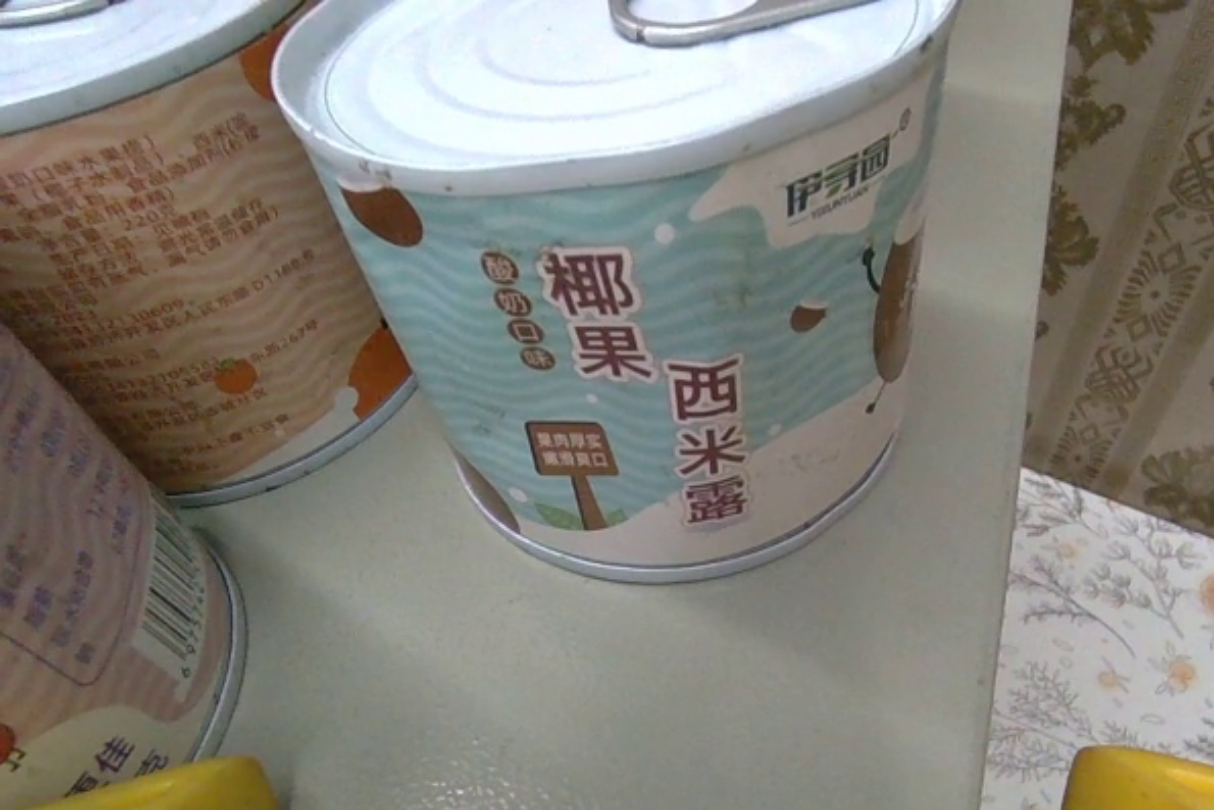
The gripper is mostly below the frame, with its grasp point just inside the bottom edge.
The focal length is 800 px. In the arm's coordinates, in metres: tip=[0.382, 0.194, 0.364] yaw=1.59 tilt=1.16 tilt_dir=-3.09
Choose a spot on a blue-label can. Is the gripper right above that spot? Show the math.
Blue-label can: at (633, 307)
Spot straight below the gripper: (669, 792)
Offset right in the image ≈ 0.001 m
Offset up in the image ≈ 0.029 m
Image right, in the arm's axes = (cos(yaw), sin(yaw)) = (cos(1.59), sin(1.59)) = (-0.019, 1.000)
Image up, in the arm's axes = (-sin(yaw), cos(yaw)) = (-1.000, -0.019)
Move = offset right × image right + offset up × image up = 0.001 × (-0.019, 1.000) + 0.029 × (-1.000, -0.019) = (-0.029, 0.000) m
Goal = tip + move = (0.382, 0.194) + (-0.029, 0.000) = (0.353, 0.194) m
Distance to move = √((-0.029)² + 0.000²) = 0.029 m
Lined up (within 0.02 m)? 0.029 ≥ 0.02, so no
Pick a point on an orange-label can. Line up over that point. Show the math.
Orange-label can: at (184, 284)
Spot straight below the gripper: (669, 792)
Offset right in the image ≈ -0.059 m
Offset up in the image ≈ 0.054 m
Image right, in the arm's axes = (cos(yaw), sin(yaw)) = (cos(1.59), sin(1.59)) = (-0.019, 1.000)
Image up, in the arm's axes = (-sin(yaw), cos(yaw)) = (-1.000, -0.019)
Move = offset right × image right + offset up × image up = -0.059 × (-0.019, 1.000) + 0.054 × (-1.000, -0.019) = (-0.053, -0.060) m
Goal = tip + move = (0.382, 0.194) + (-0.053, -0.060) = (0.329, 0.134) m
Distance to move = √((-0.053)² + (-0.060)²) = 0.080 m
Lined up before the move (within 0.02 m)? 0.080 ≥ 0.02, so no
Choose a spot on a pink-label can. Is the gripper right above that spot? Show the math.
Pink-label can: at (82, 590)
Spot straight below the gripper: (669, 792)
Offset right in the image ≈ -0.060 m
Offset up in the image ≈ 0.013 m
Image right, in the arm's axes = (cos(yaw), sin(yaw)) = (cos(1.59), sin(1.59)) = (-0.019, 1.000)
Image up, in the arm's axes = (-sin(yaw), cos(yaw)) = (-1.000, -0.019)
Move = offset right × image right + offset up × image up = -0.060 × (-0.019, 1.000) + 0.013 × (-1.000, -0.019) = (-0.012, -0.060) m
Goal = tip + move = (0.382, 0.194) + (-0.012, -0.060) = (0.370, 0.134) m
Distance to move = √((-0.012)² + (-0.060)²) = 0.061 m
Lined up (within 0.02 m)? 0.061 ≥ 0.02, so no
